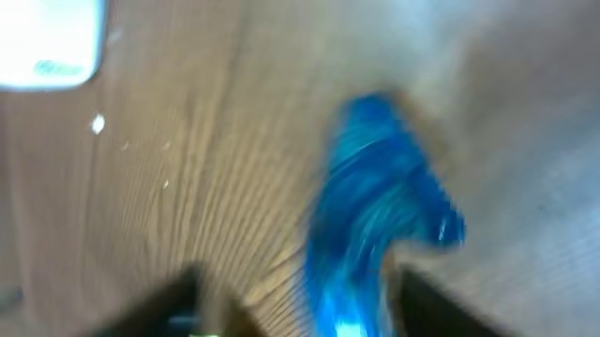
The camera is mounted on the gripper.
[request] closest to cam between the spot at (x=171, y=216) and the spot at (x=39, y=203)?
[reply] the spot at (x=171, y=216)
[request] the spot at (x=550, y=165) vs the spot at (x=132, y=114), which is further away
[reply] the spot at (x=132, y=114)
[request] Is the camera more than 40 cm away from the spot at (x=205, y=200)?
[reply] nope
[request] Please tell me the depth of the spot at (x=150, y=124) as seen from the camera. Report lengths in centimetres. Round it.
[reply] about 25 cm
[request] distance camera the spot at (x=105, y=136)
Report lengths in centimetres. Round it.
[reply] about 28 cm
